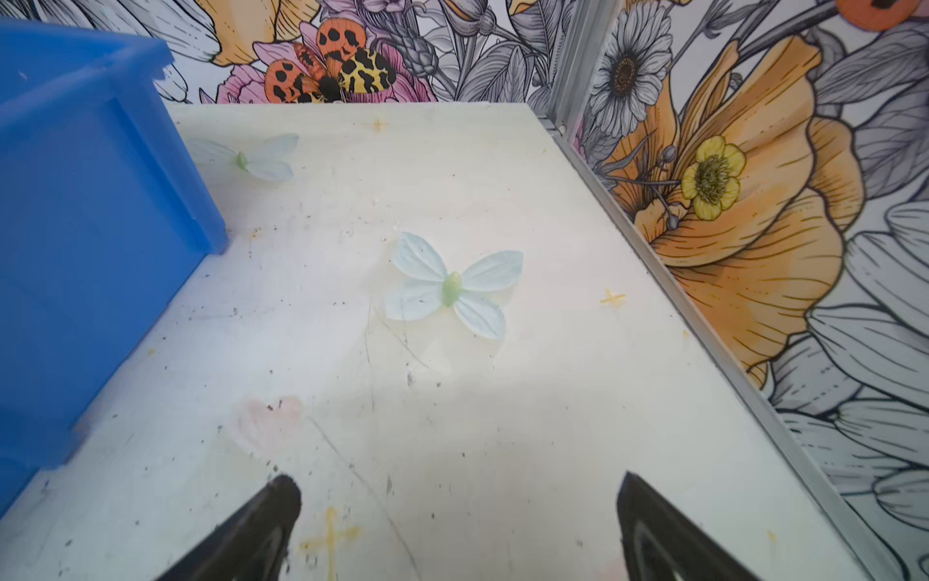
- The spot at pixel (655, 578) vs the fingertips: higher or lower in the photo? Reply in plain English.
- In the photo, the spot at pixel (655, 578) appears lower than the fingertips.
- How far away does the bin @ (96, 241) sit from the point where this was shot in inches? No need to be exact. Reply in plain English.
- Close to 6 inches.
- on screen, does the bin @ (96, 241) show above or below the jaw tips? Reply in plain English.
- The bin @ (96, 241) appears above the jaw tips in the 2D image.
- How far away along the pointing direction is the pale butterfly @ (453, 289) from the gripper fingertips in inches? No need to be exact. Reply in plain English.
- 6 inches more.
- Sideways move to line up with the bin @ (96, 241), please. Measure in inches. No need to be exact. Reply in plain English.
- Should be 7 inches to the left.
